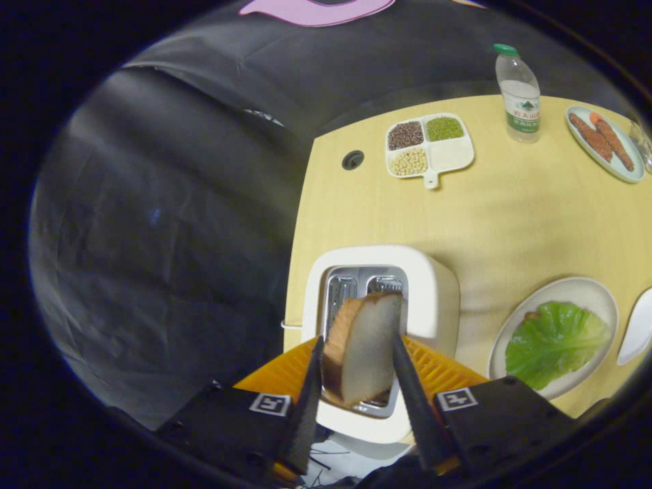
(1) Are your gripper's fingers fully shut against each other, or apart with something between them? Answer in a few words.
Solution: Apart, with bread between them
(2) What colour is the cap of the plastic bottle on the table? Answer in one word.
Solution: Green
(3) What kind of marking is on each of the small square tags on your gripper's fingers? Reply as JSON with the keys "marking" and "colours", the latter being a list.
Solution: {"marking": "fiducial-style square pattern", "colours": ["black", "white"]}
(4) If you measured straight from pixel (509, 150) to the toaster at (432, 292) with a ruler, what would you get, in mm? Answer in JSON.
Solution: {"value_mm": 339}
